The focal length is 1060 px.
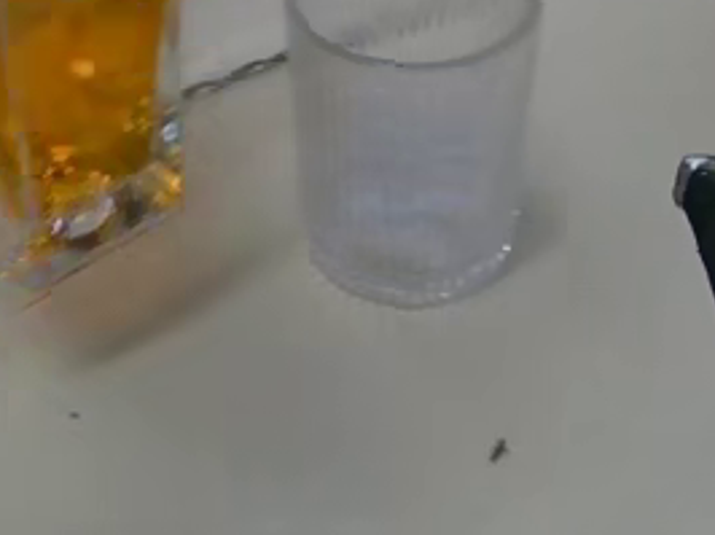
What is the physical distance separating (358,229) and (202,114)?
0.336ft

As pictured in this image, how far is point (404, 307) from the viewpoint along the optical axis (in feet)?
1.075

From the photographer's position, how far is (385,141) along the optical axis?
276 mm

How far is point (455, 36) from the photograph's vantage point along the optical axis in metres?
0.310

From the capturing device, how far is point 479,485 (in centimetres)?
29.1

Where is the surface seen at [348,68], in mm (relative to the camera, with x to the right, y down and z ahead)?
(-3, -50, 263)

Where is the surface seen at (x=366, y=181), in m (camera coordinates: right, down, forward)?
(0.002, -0.024, 0.290)

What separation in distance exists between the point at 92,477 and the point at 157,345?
46 mm

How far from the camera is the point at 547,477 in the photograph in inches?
11.50

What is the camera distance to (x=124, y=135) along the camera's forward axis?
281 millimetres

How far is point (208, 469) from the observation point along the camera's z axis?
0.953 ft

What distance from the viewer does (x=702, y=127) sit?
14.85 inches

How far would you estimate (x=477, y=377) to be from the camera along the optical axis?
0.313 m

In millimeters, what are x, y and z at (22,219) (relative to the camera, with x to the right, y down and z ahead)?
(-92, -13, 282)
